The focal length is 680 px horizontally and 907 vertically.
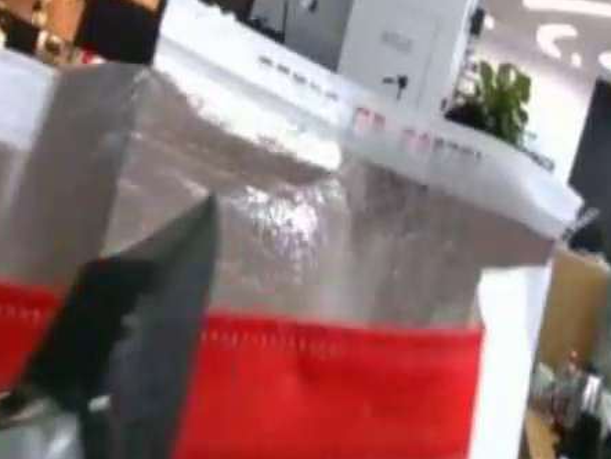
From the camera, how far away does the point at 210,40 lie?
1.354ft

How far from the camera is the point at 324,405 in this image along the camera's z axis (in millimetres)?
142

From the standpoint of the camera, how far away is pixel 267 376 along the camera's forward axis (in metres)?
0.136

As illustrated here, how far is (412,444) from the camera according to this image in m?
0.152

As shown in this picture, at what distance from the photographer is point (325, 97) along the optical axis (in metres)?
0.404

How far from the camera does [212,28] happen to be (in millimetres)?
417

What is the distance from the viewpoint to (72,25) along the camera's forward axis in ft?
4.424
